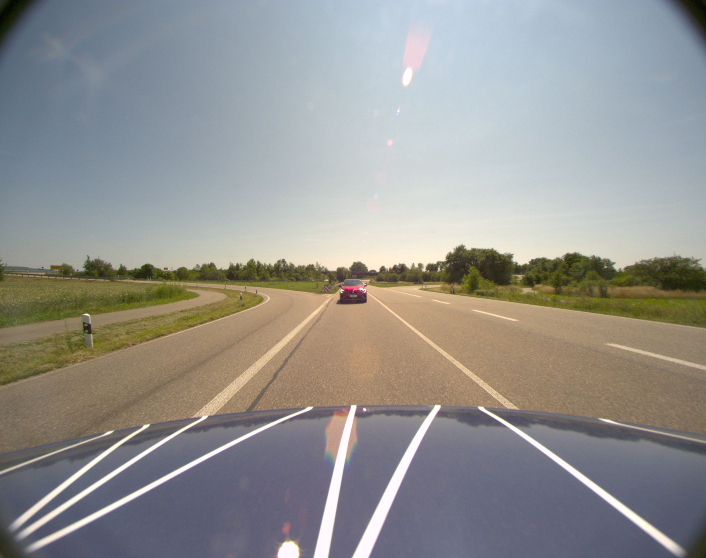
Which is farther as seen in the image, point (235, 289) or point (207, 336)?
point (235, 289)

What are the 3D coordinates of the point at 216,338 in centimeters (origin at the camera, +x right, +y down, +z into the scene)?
(-424, 174, 765)

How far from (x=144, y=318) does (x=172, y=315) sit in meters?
1.08

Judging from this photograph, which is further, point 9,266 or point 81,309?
point 9,266

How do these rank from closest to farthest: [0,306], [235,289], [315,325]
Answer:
1. [315,325]
2. [0,306]
3. [235,289]

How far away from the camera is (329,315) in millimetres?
11827

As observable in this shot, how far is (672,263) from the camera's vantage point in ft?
132

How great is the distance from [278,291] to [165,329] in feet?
90.1

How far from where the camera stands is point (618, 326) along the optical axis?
24.9 ft

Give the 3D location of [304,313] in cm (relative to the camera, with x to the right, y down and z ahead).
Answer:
(-258, 163, 1290)

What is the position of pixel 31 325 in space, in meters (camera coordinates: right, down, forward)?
(-12.82, 1.75, 9.85)

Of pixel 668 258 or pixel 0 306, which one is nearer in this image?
pixel 0 306

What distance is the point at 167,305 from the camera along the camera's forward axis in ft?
59.4

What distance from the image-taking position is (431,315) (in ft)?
34.7

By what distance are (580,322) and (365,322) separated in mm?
7311

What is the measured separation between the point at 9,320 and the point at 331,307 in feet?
45.6

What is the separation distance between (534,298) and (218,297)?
30116 millimetres

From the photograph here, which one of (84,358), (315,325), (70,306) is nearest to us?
(84,358)

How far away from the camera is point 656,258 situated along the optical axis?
42577 mm

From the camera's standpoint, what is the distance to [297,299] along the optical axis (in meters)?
21.9

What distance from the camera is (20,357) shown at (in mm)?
6274

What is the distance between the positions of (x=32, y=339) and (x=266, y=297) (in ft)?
60.6

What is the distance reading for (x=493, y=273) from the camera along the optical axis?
143 feet
